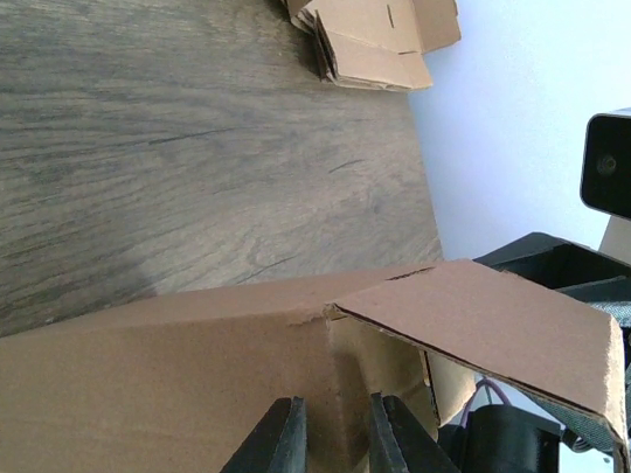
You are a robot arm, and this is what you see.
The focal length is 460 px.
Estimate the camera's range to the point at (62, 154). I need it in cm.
around 23.7 cm
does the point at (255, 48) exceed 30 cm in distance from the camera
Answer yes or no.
yes
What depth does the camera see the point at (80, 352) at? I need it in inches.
around 5.8 in
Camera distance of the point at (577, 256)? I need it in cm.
around 19.9 cm
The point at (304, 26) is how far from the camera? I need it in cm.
around 40.6 cm
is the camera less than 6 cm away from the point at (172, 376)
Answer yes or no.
no
